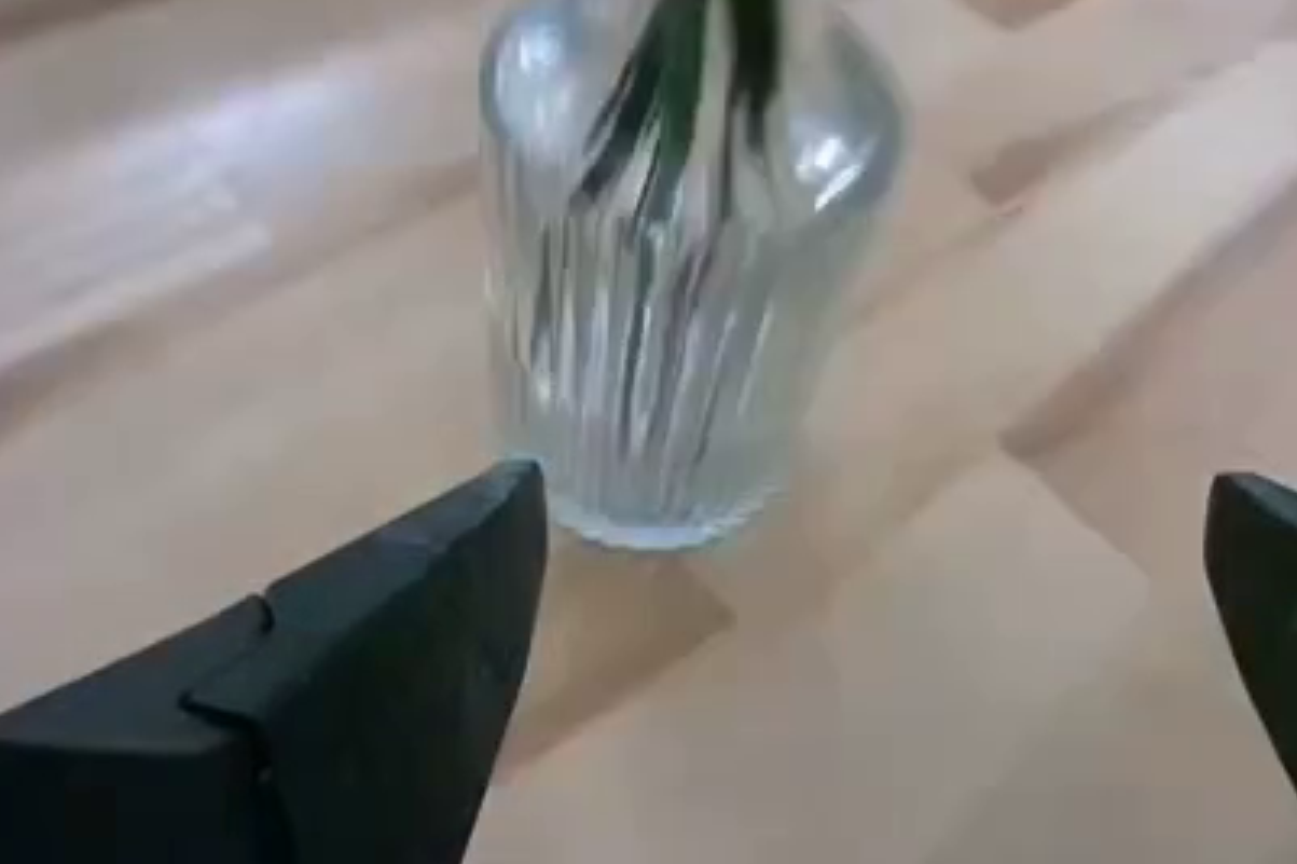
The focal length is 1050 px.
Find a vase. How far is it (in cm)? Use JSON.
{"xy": [671, 279], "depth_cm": 14.6}
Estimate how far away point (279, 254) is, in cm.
22.2
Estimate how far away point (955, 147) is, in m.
0.285
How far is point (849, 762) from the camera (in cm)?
18.2
